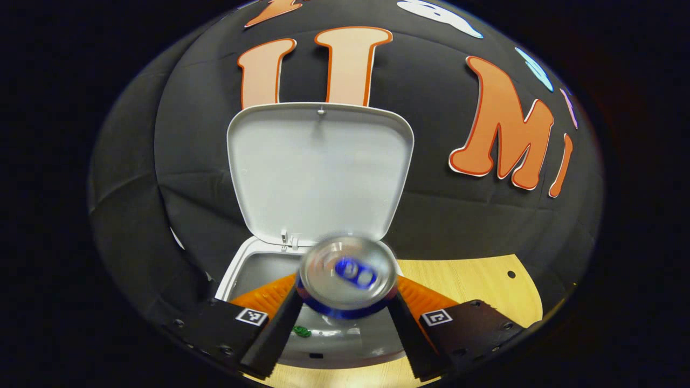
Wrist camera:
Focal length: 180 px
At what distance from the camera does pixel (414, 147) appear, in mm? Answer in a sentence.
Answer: The estimated depth of pixel (414, 147) from the camera is 299 mm.
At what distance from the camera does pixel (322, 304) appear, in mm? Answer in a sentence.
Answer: The estimated depth of pixel (322, 304) from the camera is 84 mm.
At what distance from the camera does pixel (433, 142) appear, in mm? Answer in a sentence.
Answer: The estimated depth of pixel (433, 142) from the camera is 286 mm.
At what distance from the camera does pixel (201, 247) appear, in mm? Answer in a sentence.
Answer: The estimated depth of pixel (201, 247) from the camera is 440 mm.
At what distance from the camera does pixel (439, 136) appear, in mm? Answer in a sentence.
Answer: The estimated depth of pixel (439, 136) from the camera is 276 mm.
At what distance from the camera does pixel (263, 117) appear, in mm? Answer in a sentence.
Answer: The estimated depth of pixel (263, 117) from the camera is 161 mm.
